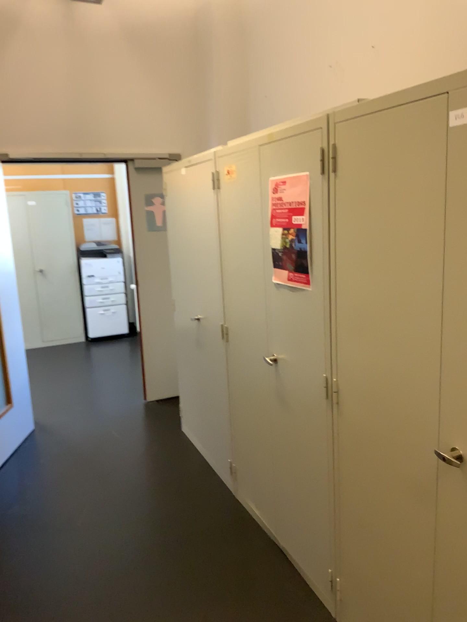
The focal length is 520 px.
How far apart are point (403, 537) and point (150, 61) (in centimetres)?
376

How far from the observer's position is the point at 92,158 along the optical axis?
392 cm

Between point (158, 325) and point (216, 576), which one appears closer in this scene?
point (216, 576)

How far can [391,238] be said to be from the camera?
1.48m

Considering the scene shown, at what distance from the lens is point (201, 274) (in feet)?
9.93

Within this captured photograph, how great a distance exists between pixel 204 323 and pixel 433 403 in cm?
185

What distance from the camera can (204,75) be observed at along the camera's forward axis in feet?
13.7

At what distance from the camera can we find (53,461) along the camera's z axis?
343 centimetres

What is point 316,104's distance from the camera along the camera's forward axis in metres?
3.17

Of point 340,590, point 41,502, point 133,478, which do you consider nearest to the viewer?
point 340,590

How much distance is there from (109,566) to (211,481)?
0.85m

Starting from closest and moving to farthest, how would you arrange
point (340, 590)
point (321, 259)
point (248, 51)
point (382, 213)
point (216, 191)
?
1. point (382, 213)
2. point (321, 259)
3. point (340, 590)
4. point (216, 191)
5. point (248, 51)

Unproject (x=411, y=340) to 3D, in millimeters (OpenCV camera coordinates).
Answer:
(497, 100, 1445)

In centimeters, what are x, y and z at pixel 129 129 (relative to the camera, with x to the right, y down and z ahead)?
(-81, -137, 405)

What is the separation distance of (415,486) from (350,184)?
0.93 metres

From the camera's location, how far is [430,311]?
4.49 ft

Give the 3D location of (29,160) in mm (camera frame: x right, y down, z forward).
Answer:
(-1483, -1050, 3785)

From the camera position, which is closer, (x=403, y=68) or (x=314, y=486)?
(x=314, y=486)

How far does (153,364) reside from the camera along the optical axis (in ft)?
14.9

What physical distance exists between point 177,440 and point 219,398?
89cm

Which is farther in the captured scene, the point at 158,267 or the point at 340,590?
the point at 158,267

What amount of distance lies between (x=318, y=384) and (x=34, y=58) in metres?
3.22

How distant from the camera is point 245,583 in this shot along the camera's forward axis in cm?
225
